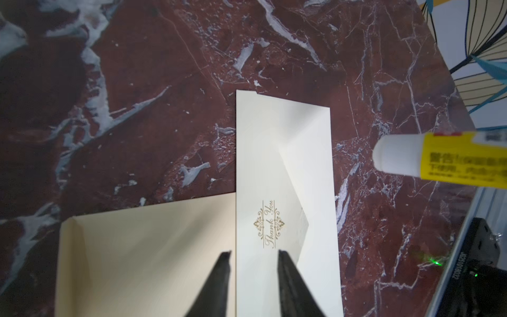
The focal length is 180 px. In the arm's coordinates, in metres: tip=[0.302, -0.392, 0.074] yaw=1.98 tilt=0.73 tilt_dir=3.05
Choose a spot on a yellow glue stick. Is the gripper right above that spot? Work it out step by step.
Yellow glue stick: at (460, 157)
Where the gripper would land: (226, 234)
Gap right in the picture ≈ 0.084 m
Gap up in the picture ≈ 0.048 m
Picture right, in the arm's axes = (cos(yaw), sin(yaw)) = (cos(1.98), sin(1.98)) = (-0.398, 0.917)
Picture up, in the arm's axes = (-sin(yaw), cos(yaw)) = (-0.917, -0.398)
Move = gap right × picture right + gap up × picture up = 0.084 × (-0.398, 0.917) + 0.048 × (-0.917, -0.398) = (-0.077, 0.058) m
Target = tip + move = (0.302, -0.392) + (-0.077, 0.058) = (0.225, -0.334) m
Length of the move = √((-0.077)² + 0.058²) = 0.096 m
Lined up (within 0.02 m)? 0.096 ≥ 0.02, so no
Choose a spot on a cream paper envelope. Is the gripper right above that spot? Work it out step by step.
Cream paper envelope: at (284, 160)
Where the gripper would land: (226, 234)
Gap right in the picture ≈ 0.055 m
Gap up in the picture ≈ 0.060 m
Picture right, in the arm's axes = (cos(yaw), sin(yaw)) = (cos(1.98), sin(1.98)) = (-0.398, 0.917)
Picture up, in the arm's axes = (-sin(yaw), cos(yaw)) = (-0.917, -0.398)
Move = gap right × picture right + gap up × picture up = 0.055 × (-0.398, 0.917) + 0.060 × (-0.917, -0.398) = (-0.077, 0.027) m
Target = tip + move = (0.302, -0.392) + (-0.077, 0.027) = (0.225, -0.365) m
Length of the move = √((-0.077)² + 0.027²) = 0.082 m
Lined up (within 0.02 m)? 0.082 ≥ 0.02, so no
